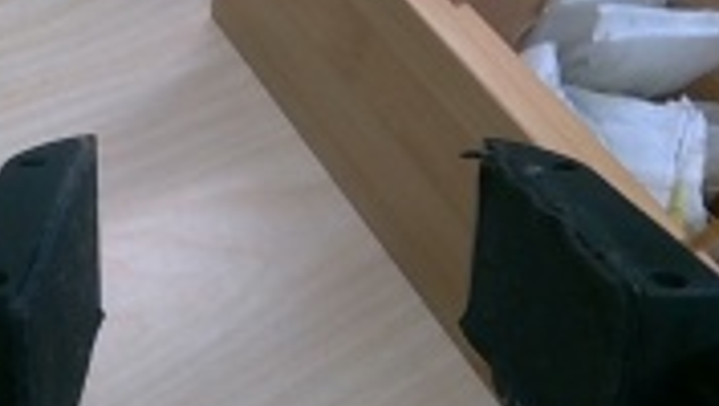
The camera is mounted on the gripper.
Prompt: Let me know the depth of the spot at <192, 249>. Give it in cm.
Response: 23.6 centimeters

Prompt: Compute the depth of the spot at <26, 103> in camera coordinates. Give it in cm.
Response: 25.0 centimeters

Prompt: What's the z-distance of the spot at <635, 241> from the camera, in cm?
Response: 8.6 centimeters

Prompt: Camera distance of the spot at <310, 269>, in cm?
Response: 24.0 centimeters

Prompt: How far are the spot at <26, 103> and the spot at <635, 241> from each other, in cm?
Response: 20.8 centimeters

